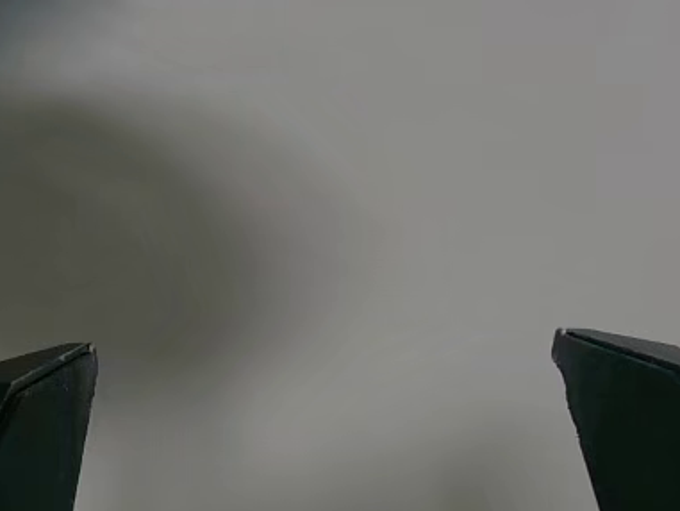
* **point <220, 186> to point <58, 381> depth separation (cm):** 10.5
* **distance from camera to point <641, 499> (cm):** 8.4
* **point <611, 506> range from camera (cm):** 9.0
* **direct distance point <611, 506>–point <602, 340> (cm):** 2.1
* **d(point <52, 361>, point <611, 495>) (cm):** 7.1
